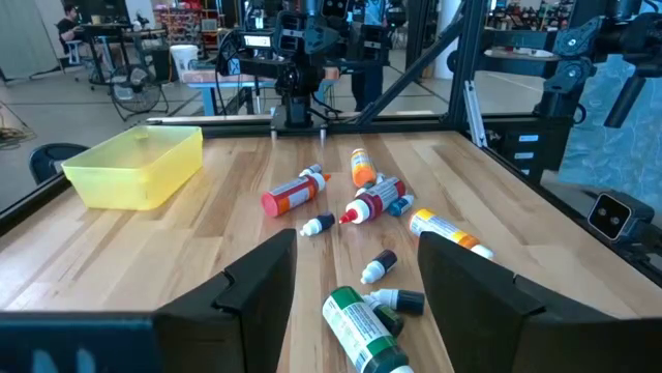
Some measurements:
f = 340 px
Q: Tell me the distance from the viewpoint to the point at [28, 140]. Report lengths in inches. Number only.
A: 122.7
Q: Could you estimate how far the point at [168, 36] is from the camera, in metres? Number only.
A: 4.780
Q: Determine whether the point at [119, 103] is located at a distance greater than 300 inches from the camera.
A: Nope
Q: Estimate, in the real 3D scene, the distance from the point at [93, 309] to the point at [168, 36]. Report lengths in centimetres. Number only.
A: 546.9
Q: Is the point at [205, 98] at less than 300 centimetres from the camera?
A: Yep
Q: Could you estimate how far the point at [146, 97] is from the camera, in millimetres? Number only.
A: 4368
